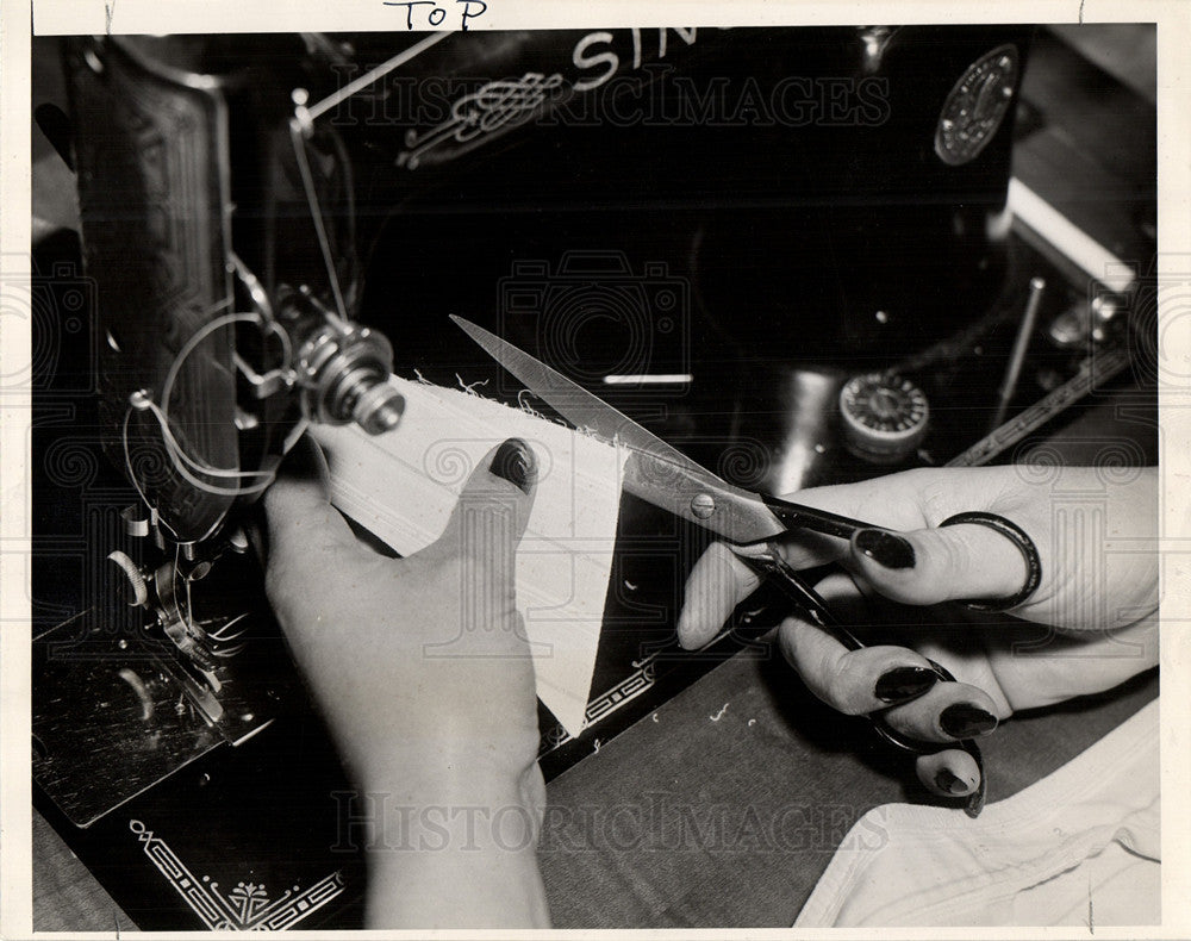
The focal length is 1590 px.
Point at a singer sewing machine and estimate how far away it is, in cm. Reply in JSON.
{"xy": [573, 251], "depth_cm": 45.8}
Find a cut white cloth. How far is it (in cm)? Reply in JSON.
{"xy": [1014, 851], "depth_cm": 44.3}
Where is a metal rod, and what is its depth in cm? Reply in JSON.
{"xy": [1018, 350], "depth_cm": 47.7}
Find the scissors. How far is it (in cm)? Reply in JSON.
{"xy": [709, 505], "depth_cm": 43.7}
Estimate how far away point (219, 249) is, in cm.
36.6
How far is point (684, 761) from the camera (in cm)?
44.2
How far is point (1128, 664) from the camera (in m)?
0.46
